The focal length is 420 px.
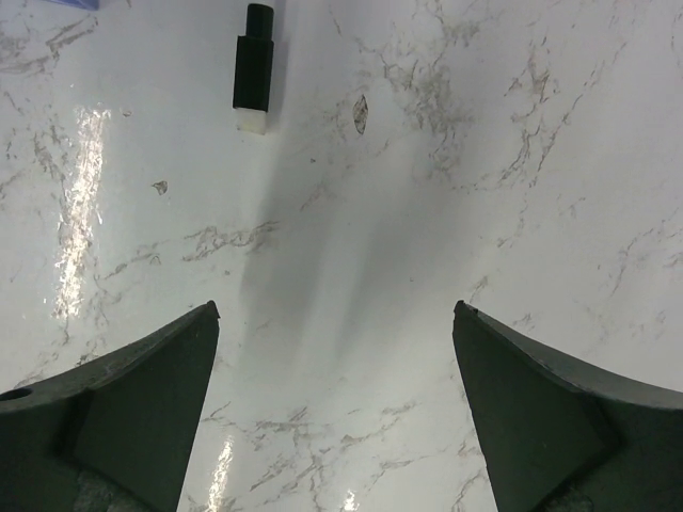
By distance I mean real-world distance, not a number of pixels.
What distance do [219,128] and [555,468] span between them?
0.144 metres

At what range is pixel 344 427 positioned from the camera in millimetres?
202

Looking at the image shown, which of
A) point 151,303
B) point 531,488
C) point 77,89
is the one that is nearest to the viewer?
point 531,488

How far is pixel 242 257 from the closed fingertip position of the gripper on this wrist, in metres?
0.048

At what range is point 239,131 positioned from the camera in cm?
15.6

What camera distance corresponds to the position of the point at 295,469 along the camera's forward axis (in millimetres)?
206

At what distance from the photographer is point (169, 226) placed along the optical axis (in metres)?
0.163

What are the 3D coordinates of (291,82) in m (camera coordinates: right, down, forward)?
(-0.018, -0.064, 0.153)

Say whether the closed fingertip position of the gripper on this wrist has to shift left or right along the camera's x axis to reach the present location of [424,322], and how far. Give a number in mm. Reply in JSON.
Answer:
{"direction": "right", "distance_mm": 41}

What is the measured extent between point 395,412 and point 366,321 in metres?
0.052

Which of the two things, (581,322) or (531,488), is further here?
(581,322)

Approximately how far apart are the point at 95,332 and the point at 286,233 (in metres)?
0.089

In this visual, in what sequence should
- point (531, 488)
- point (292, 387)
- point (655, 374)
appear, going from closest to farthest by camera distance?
point (531, 488) < point (292, 387) < point (655, 374)

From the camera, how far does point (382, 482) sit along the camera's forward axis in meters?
0.216

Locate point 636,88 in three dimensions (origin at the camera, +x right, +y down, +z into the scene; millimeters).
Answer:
(123, -70, 171)

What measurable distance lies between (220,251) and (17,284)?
79mm

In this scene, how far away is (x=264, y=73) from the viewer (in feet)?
0.460

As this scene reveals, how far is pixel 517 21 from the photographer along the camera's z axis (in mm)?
157

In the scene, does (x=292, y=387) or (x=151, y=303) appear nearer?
(x=151, y=303)

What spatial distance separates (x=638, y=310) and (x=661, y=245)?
0.034m

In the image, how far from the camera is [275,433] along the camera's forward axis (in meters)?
0.198

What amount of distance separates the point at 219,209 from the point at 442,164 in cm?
9.1

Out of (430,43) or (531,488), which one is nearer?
(531,488)

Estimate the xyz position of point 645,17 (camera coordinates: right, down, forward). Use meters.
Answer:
(0.120, -0.094, 0.163)

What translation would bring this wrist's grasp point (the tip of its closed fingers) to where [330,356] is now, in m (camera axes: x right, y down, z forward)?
(-0.002, 0.025, 0.041)

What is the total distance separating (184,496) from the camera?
20.2cm

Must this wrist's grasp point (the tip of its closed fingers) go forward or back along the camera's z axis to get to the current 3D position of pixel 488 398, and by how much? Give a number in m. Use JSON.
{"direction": "back", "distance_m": 0.034}
